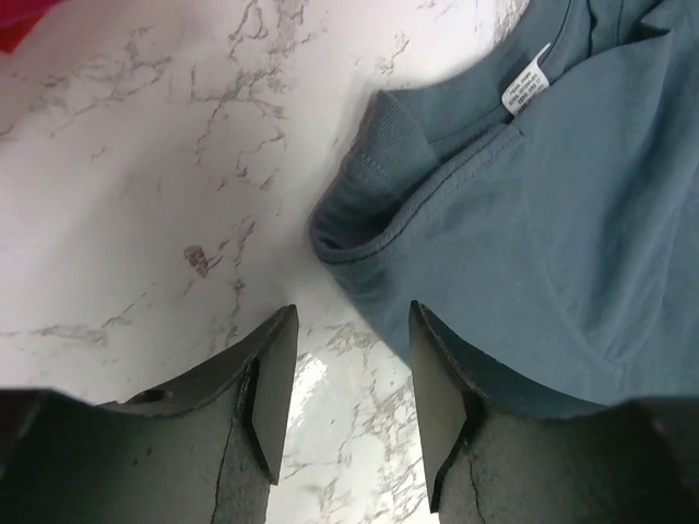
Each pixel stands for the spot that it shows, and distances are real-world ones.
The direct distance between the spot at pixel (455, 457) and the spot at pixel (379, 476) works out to 131 millimetres.
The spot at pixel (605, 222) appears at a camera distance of 254 millimetres.
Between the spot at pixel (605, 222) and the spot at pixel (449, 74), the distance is 146 millimetres.
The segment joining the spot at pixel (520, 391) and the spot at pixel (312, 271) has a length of 92 millimetres.
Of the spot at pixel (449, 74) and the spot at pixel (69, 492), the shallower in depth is the spot at pixel (69, 492).
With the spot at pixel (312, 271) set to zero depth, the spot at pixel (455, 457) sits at -77 millimetres.
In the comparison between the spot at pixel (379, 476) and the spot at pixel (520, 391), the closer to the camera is the spot at pixel (520, 391).
